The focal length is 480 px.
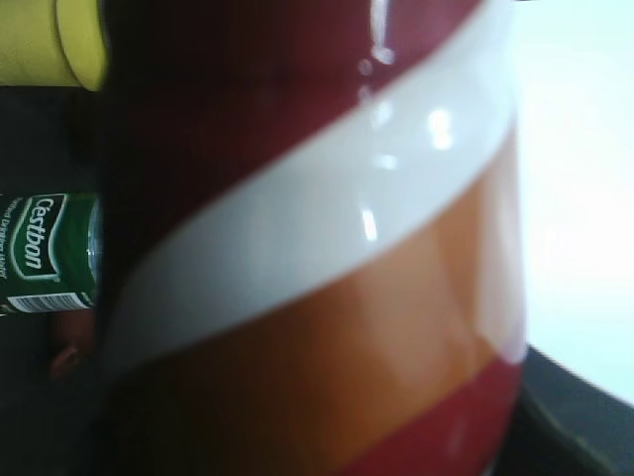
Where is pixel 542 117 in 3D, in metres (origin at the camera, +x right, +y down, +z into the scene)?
(0.165, -0.076, 0.361)

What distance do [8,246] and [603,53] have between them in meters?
0.39

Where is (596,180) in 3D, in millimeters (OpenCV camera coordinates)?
(204, -29, 360)

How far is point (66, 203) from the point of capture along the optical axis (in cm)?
19.4

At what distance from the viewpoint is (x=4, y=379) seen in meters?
0.20

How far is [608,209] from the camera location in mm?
360

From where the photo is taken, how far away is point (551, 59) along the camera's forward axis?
361mm

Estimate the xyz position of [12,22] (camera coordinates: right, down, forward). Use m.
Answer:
(-0.146, -0.094, 0.233)

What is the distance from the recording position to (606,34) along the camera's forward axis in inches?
14.15

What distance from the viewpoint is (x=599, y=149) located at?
360mm

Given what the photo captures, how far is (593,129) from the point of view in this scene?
36.0 cm

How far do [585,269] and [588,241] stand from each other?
2.1cm

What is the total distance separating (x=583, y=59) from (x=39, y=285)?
14.80 inches

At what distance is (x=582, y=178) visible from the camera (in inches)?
14.22

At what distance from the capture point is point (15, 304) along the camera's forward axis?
194 mm
